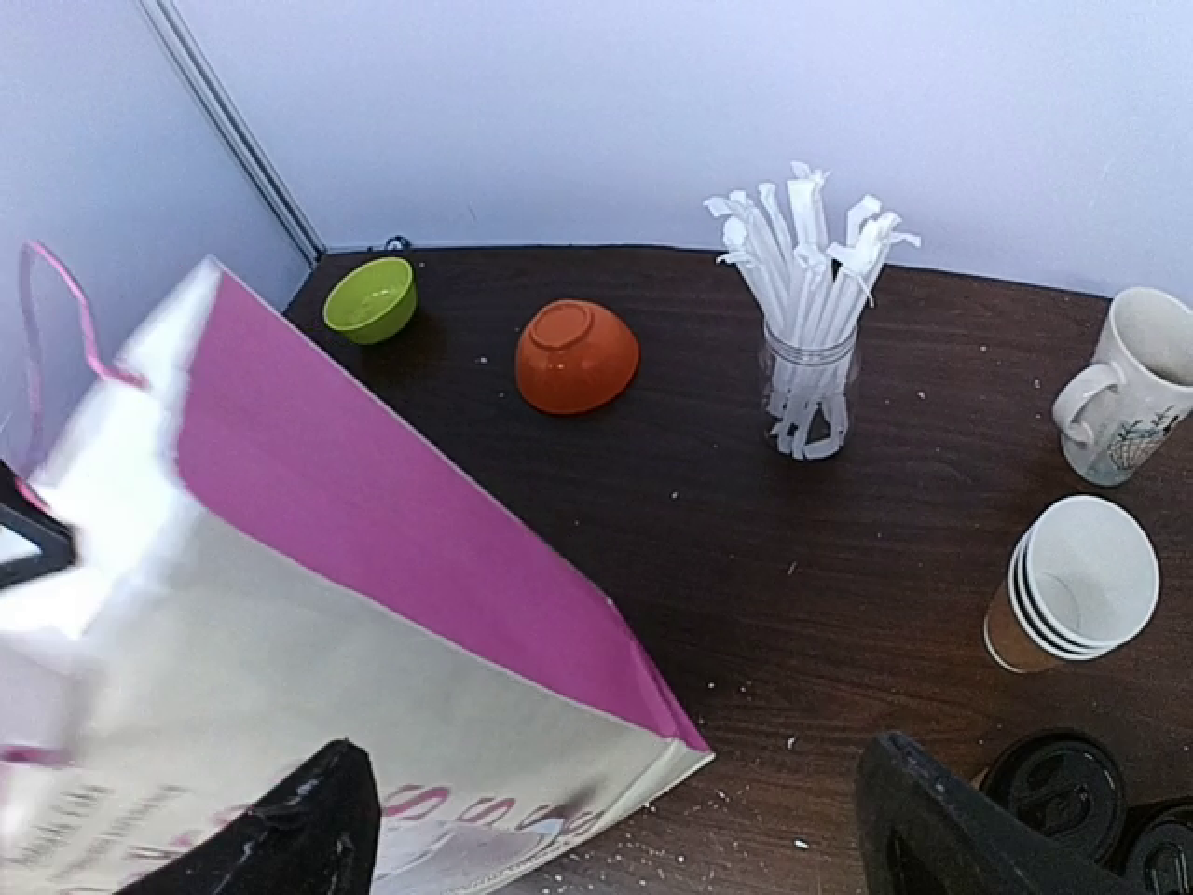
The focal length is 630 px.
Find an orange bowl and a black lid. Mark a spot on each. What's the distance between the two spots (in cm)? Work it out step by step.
Orange bowl: at (578, 353), depth ~ 53.3 cm
Black lid: at (1057, 778), depth ~ 22.6 cm
Offset across the image ~ 34.5 cm
Depth offset = 53.3 - 22.6 = 30.7 cm
Distance = sqrt(offset across the image**2 + depth offset**2) = sqrt(34.5**2 + 30.7**2) = 46.2 cm
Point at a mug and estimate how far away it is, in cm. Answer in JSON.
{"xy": [1128, 399], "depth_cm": 32.0}
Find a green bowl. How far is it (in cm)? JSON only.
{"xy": [366, 293], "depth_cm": 69.8}
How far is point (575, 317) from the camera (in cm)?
54.5
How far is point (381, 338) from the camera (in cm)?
65.7
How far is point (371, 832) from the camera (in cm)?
8.9
